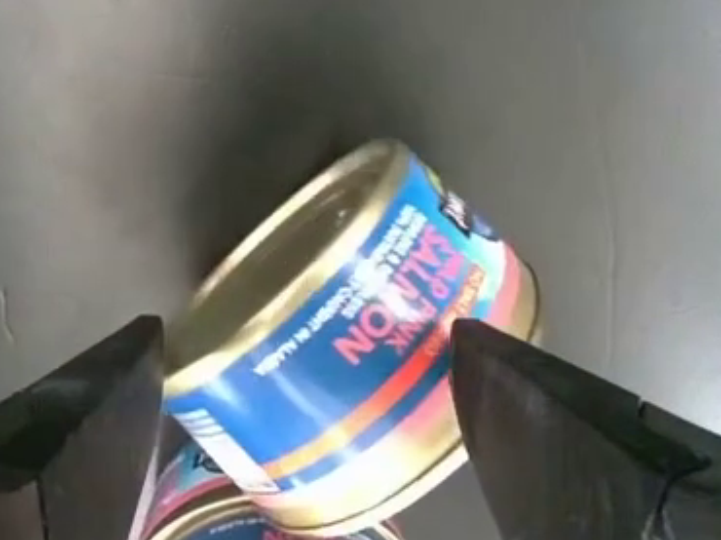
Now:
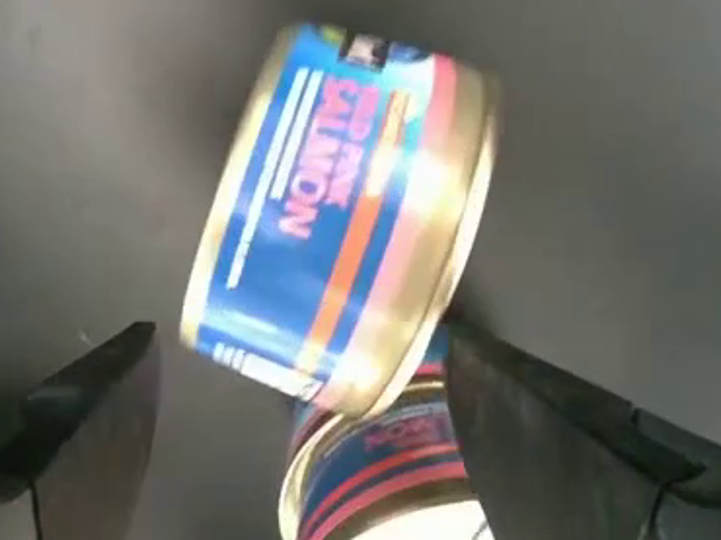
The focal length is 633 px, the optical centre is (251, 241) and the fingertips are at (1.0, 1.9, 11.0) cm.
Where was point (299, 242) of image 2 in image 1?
[344, 365]
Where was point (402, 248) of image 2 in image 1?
[429, 413]
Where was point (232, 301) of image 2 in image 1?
[248, 385]
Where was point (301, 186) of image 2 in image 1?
[371, 316]
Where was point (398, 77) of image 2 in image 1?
[479, 251]
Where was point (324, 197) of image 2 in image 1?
[387, 337]
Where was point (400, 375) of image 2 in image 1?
[370, 515]
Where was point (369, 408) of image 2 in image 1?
[314, 529]
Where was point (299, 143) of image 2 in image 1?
[386, 276]
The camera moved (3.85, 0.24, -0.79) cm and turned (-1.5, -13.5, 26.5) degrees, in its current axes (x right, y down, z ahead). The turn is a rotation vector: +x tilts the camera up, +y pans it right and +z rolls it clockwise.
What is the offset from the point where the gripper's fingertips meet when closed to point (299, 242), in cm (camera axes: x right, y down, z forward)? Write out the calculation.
Match in image 1: (344, 365)
Lens distortion: small
Corrected for the turn = (344, 365) rotated by (1.5, 13.5, -26.5) degrees = (545, 263)
Parallax in x = 545 − 299 = 246 px
Pixels from centre = 545 − 251 = 294 px
Depth = (focal length × move right − pixels from centre × move ahead) / parallax = (633 × 3.85 − 294 × (-0.79)) / 246 = (2437.05 − (-232.26)) / 246 = 2669.31 / 246 = 10.9 cm
Right of the camera = (x − centre x) × depth / focal length = (299 − 251) × 10.9 / 633 = 0.8 cm
Down from the camera = (y − centre y) × depth / focal length = (242 − 241) × 10.9 / 633 = 0.0 cm
Offset = (right, down, depth) − fingertips = (0.8, 0.0, 10.9) − (1.0, 1.9, 11.0) = (-0.2, -1.9, -0.1) cm
Between the fingers? maybe
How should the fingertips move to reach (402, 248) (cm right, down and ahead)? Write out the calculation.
Match in image 1: (429, 413)
Lens distortion: small
Corrected for the turn = (429, 413) rotated by (1.5, 13.5, -26.5) degrees = (662, 270)
Parallax in x = 662 − 402 = 260 px
Pixels from centre = 662 − 251 = 411 px
Depth = (focal length × move right − pixels from centre × move ahead) / parallax = (633 × 3.85 − 411 × (-0.79)) / 260 = (2437.05 − (-324.69)) / 260 = 2761.74 / 260 = 10.6 cm
Right of the camera = (x − centre x) × depth / focal length = (402 − 251) × 10.6 / 633 = 2.5 cm
Down from the camera = (y − centre y) × depth / focal length = (248 − 241) × 10.6 / 633 = 0.1 cm
Offset = (right, down, depth) − fingertips = (2.5, 0.1, 10.6) − (1.0, 1.9, 11.0) = (1.5, -1.8, -0.4) cm
Between the fingers? maybe
